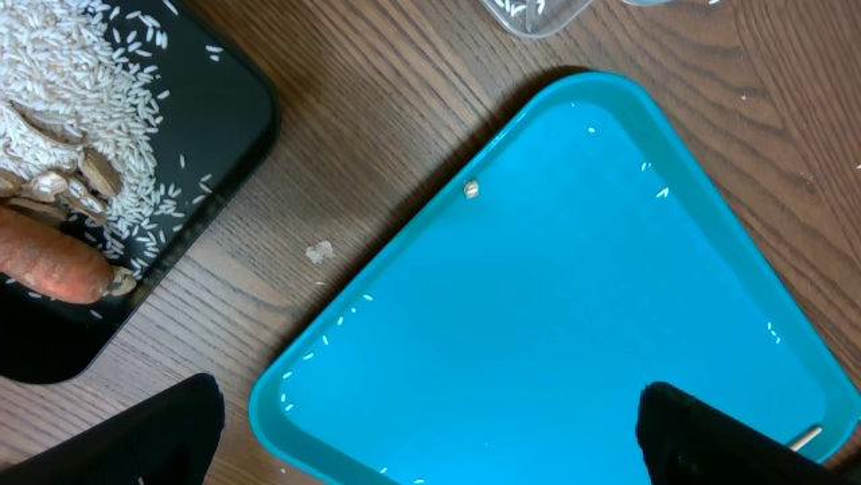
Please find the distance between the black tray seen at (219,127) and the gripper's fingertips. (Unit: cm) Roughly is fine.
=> About 18 cm
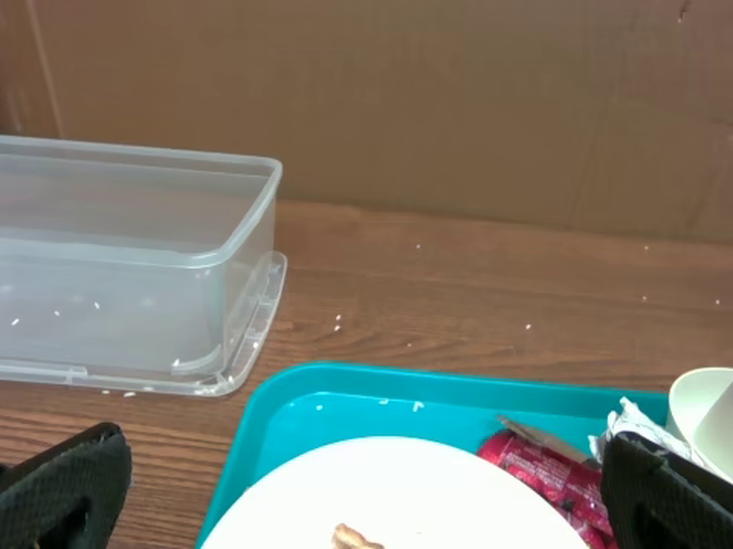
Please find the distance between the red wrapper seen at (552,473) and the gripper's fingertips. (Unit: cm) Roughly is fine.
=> About 22 cm
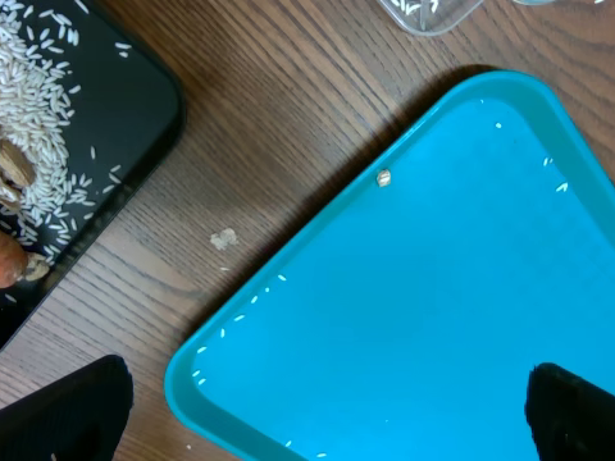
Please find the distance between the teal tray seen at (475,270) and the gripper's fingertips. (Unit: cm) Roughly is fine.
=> About 21 cm
